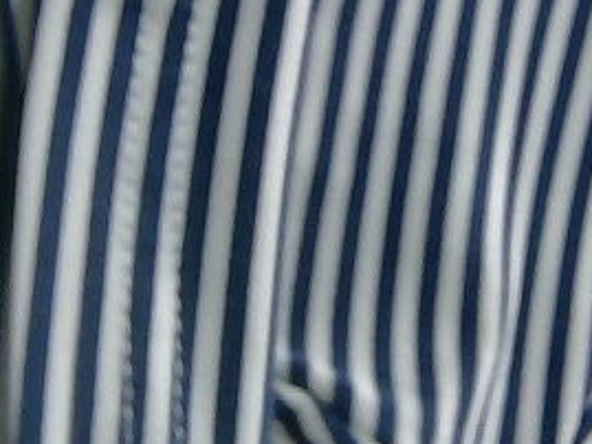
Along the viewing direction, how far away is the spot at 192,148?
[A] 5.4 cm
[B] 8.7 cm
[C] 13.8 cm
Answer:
C
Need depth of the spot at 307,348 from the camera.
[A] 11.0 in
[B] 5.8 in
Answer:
B
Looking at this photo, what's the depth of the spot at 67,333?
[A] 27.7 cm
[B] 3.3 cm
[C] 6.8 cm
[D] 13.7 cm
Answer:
D
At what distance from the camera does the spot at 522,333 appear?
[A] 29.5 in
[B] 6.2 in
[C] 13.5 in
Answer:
B
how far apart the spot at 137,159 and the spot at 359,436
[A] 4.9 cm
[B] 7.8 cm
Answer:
A
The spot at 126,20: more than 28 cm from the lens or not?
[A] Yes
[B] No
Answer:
B
